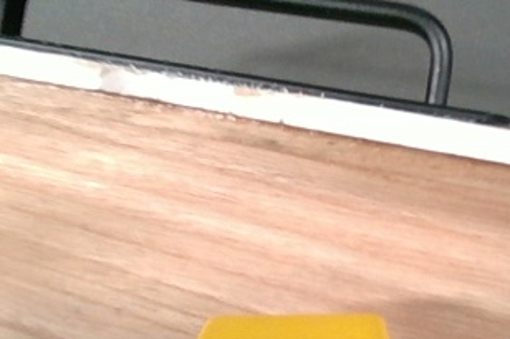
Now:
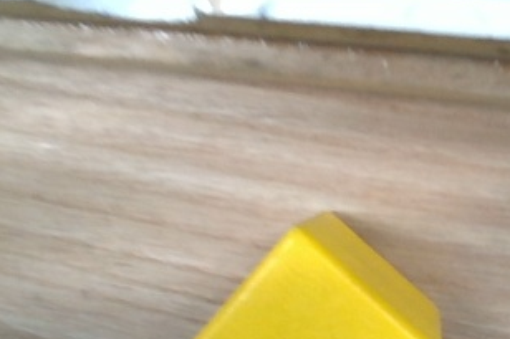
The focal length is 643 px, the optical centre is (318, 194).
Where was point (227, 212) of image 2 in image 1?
[242, 252]
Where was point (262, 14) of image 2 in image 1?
[282, 121]
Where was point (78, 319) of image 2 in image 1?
[111, 332]
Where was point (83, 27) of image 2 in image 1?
[138, 102]
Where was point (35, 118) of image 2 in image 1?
[87, 161]
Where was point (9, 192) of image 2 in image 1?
[60, 221]
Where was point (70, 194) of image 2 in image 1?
[112, 227]
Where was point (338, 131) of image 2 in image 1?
[339, 193]
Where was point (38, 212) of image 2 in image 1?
[84, 239]
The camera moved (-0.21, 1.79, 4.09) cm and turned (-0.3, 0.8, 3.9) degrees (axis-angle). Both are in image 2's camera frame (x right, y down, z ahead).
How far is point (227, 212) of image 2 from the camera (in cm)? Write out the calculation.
In image 1: (242, 252)
Lens distortion: small
Corrected for the turn = (242, 252) rotated by (0.3, -0.8, -3.9) degrees = (237, 254)
Disparity in y = 254 - 212 = 42 px
Pixels from centre = 254 - 194 = 60 px
Depth = (focal length * move down - pixels from centre * move ahead) / disparity = (643 * 1.79 - 60 * 4.09) / 42 = (1150.97 - 245.4) / 42 = 905.57 / 42 = 21.6 cm
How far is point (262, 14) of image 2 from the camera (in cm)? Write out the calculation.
In image 1: (282, 121)
Lens distortion: small
Corrected for the turn = (282, 121) rotated by (0.3, -0.8, -3.9) degrees = (268, 120)
Disparity in y = 120 - 14 = 106 px
Pixels from centre = 120 - 194 = -74 px
Depth = (focal length * move down - pixels from centre * move ahead) / disparity = (643 * 1.79 - (-74) * 4.09) / 106 = (1150.97 - (-302.66)) / 106 = 1453.63 / 106 = 13.7 cm
